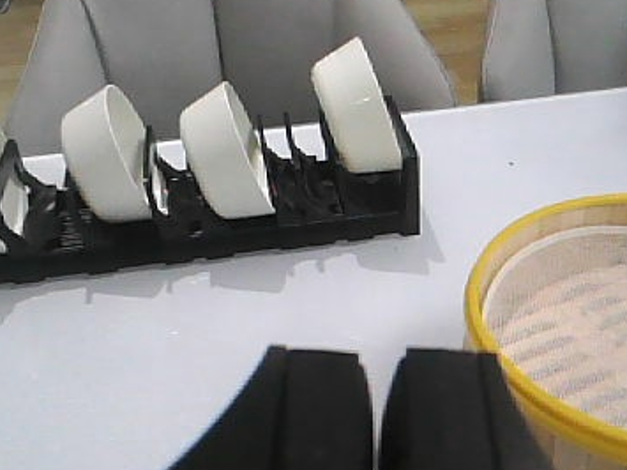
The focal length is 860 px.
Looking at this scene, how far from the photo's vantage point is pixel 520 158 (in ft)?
2.735

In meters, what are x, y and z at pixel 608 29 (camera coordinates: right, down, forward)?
(0.377, -0.263, 1.082)

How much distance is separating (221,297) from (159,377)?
0.091 m

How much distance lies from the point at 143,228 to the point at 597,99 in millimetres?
513

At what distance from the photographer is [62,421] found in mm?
589

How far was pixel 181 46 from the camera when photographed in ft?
3.328

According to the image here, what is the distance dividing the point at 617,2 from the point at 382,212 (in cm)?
55.8

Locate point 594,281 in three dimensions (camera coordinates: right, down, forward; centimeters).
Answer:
(17.2, 2.9, 52.2)

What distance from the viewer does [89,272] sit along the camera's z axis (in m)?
0.721

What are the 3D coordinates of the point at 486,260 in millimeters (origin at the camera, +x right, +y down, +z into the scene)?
(95, 14, 471)

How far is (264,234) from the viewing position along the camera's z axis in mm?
720

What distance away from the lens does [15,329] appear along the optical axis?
67.2 cm

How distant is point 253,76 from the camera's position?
103.4cm

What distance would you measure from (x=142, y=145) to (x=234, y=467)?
69.2 cm

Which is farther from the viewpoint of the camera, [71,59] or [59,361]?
[71,59]

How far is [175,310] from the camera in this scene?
0.677 metres

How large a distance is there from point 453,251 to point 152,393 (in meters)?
0.267

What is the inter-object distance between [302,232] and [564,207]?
25.8cm

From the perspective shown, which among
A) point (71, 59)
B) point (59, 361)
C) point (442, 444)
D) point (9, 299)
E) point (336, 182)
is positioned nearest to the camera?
point (442, 444)

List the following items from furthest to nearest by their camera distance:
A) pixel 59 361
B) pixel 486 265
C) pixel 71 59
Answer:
1. pixel 71 59
2. pixel 59 361
3. pixel 486 265

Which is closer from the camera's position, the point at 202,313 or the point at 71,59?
the point at 202,313

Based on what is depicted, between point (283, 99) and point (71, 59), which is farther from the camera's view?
point (283, 99)

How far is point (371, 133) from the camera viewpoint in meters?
0.684
